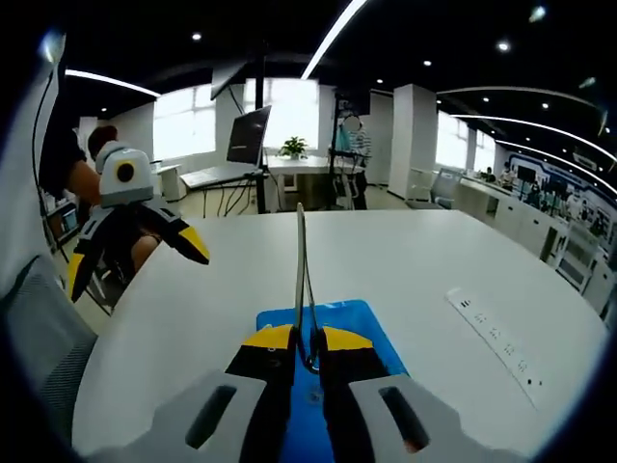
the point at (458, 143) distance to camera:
3880 mm
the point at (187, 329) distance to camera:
214 mm
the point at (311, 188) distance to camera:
2843 mm
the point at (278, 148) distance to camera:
3939 mm
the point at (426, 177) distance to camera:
3163 mm
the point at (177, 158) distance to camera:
3602 mm
